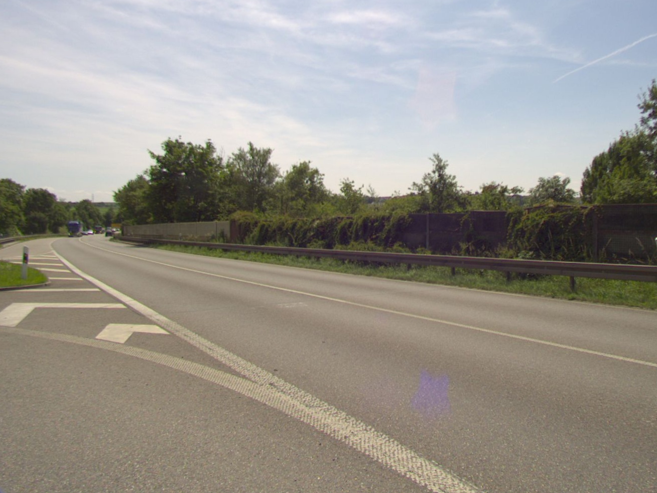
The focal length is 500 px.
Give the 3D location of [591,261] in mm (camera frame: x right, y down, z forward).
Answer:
(6217, 354, 11355)

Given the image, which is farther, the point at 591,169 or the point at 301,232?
the point at 591,169

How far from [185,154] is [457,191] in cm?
3270

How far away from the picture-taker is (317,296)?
11613mm

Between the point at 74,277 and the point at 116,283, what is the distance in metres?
3.50

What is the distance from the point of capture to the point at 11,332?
792 cm

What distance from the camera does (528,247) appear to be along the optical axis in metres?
12.8

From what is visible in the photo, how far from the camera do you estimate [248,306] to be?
1001 cm

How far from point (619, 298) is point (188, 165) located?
151 feet

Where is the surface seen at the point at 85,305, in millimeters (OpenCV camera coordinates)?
(-4813, 1140, 10518)

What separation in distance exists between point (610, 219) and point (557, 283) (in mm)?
1960

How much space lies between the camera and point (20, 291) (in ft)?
43.8

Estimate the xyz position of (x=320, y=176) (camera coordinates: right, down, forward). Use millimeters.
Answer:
(-688, -6987, 51649)

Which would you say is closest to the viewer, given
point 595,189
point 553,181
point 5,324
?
point 5,324

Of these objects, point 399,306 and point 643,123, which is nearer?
point 399,306

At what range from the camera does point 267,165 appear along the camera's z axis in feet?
171

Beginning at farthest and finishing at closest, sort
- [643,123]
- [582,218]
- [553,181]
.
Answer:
[553,181] > [643,123] > [582,218]

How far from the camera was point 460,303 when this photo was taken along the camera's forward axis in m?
10.1

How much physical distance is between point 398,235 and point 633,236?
8366 millimetres

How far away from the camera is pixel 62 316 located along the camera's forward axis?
927 centimetres

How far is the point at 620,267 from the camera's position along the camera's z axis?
31.7ft

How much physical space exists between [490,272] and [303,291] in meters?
5.04

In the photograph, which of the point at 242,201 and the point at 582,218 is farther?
the point at 242,201
